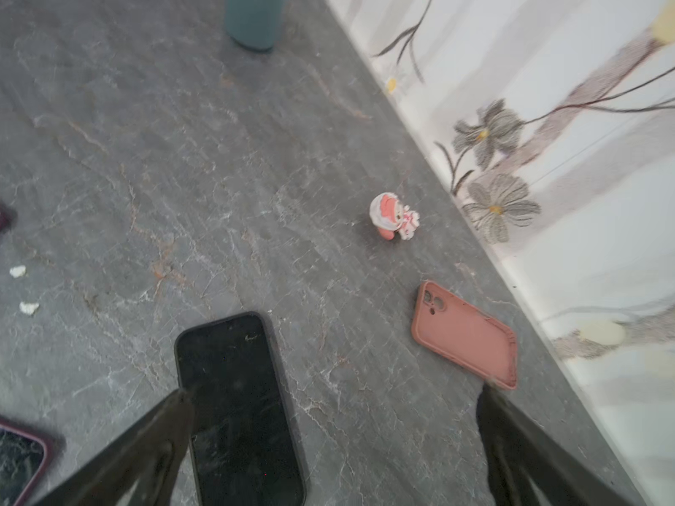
How far away does the point at column 574, row 167 sit from the point where this was shot? Measure in inches. approximately 14.6 inches
From the camera, how far is the point at column 372, row 412? Measure in inches. approximately 11.1 inches
Estimate, in the real 3D scene, the distance from the pink phone case @ column 464, row 335 to the point at column 372, row 412. Measure in inches. approximately 6.1 inches
Depth of the point at column 78, row 398 from the viewer? Measure in inches. approximately 8.0 inches
In terms of depth, which comes first from the camera: the black phone @ column 241, row 403 or the pink phone case @ column 464, row 335? the black phone
In this picture, how far from the camera is the point at column 122, row 189? Measure in inches. approximately 10.5 inches
